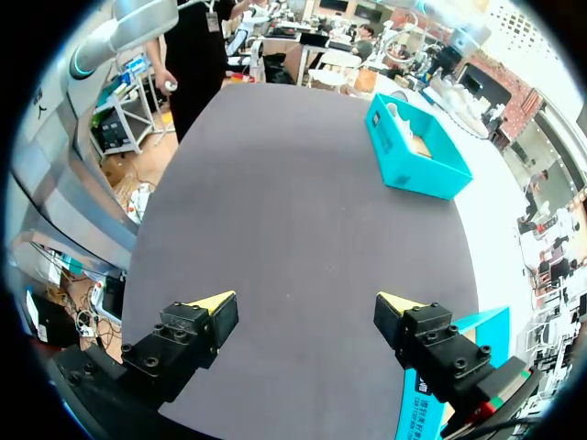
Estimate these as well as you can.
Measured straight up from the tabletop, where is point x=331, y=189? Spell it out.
Zero centimetres.
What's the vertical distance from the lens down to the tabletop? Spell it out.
Thirty-seven centimetres.
